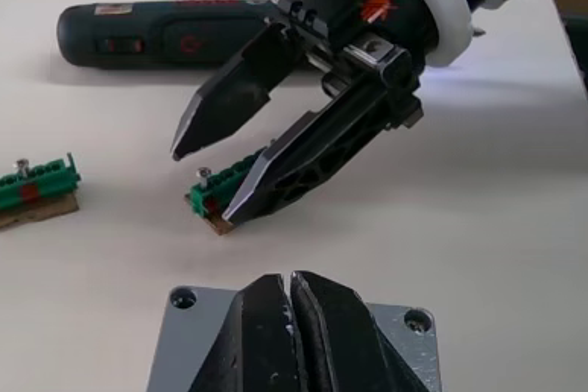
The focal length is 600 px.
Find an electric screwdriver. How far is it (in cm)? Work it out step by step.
Location: (167, 29)
Opposite edges: (161, 2), (161, 67)
Span in the image = 67 - 2 = 65 px
Real span ~ 3.4 cm
Depth = focal length * real span / span in the image = 600 * 3.4 / 65 = 31.4 cm
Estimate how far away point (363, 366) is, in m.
0.07
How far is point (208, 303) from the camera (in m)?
0.18
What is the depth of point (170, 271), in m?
0.25
